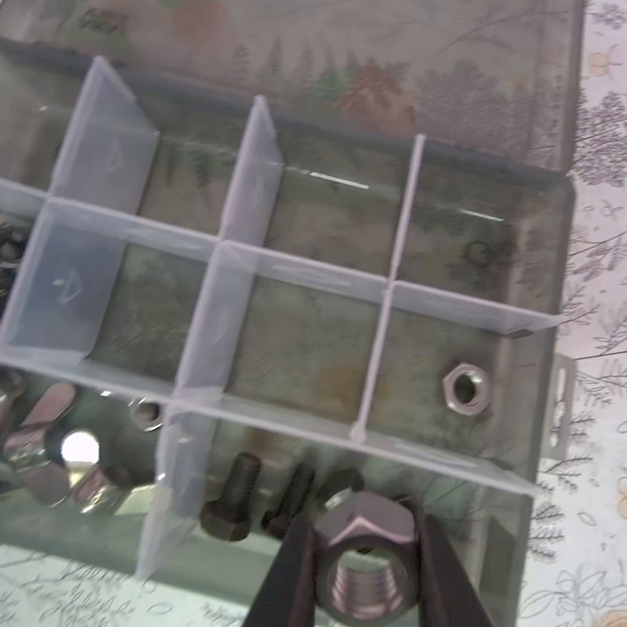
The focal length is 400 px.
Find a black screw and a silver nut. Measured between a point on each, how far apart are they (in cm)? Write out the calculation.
Black screw: at (275, 521), depth ≈ 18.6 cm
Silver nut: at (467, 380), depth ≈ 21.4 cm
Difference across the image ≈ 11.2 cm
Depth difference = 21.4 - 18.6 = 2.8 cm
Distance = √(difference across the image² + depth difference²) = √(11.2² + 2.8²) = 11.5 cm
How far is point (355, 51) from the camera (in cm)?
24.5
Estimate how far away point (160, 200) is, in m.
0.23
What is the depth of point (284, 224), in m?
0.23
